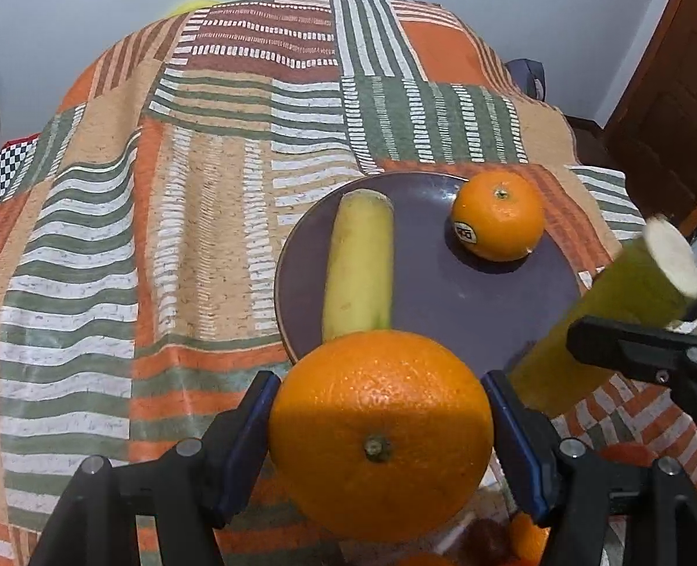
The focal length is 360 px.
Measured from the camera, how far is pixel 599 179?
0.321m

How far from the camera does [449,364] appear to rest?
93mm

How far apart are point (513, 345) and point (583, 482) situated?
0.477 ft

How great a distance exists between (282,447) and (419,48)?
49.6cm

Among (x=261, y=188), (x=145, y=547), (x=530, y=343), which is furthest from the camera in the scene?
(x=261, y=188)

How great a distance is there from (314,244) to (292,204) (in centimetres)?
5.7

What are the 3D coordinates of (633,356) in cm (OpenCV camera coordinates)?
(8.8, 2.3, 8.3)

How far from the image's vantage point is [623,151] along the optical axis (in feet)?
4.857

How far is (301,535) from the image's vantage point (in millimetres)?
131

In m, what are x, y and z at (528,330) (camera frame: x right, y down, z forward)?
(0.109, 0.029, 0.196)

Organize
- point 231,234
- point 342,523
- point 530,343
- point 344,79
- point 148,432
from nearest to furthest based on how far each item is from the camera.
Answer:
point 342,523
point 148,432
point 530,343
point 231,234
point 344,79

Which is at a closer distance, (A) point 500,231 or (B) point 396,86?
(A) point 500,231

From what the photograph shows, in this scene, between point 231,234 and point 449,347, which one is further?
point 231,234

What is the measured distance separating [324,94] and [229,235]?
0.209 meters

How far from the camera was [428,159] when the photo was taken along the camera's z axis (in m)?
0.340

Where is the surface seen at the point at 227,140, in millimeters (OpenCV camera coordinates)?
(-106, -121, 277)

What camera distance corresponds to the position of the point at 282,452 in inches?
3.27

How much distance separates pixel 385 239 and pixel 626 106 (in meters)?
2.126

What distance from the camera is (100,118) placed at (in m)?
0.273

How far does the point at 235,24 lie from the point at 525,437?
0.487 meters

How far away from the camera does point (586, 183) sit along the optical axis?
0.301 m

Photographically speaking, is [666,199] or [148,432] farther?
[666,199]

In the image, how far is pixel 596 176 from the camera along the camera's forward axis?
320 mm
